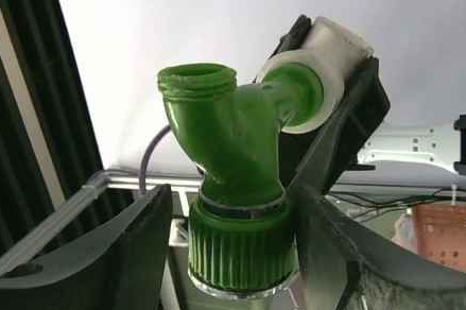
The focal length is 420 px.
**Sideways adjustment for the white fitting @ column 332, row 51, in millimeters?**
49 mm to the right.

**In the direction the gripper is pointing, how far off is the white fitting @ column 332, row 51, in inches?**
3.3 in.

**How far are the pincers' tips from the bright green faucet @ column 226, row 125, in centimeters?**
3.4 cm.

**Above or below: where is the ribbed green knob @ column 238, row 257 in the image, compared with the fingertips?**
Below.

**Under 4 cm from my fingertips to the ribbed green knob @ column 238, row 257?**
Yes.

